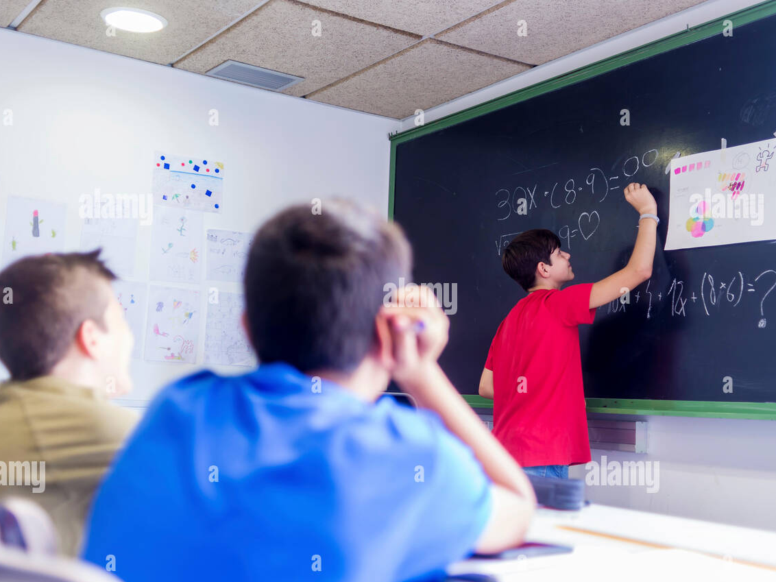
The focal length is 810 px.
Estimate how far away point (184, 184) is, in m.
3.951
